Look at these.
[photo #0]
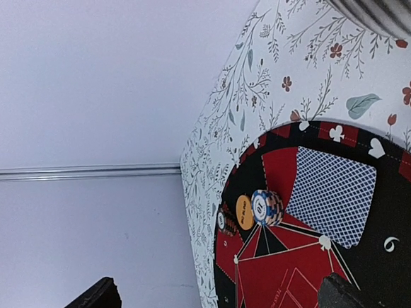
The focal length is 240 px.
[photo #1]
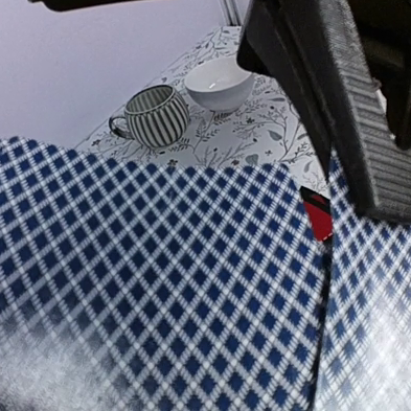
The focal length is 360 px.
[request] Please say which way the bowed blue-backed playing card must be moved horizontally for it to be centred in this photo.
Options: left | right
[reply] right
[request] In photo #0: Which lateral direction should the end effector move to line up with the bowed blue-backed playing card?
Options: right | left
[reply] right
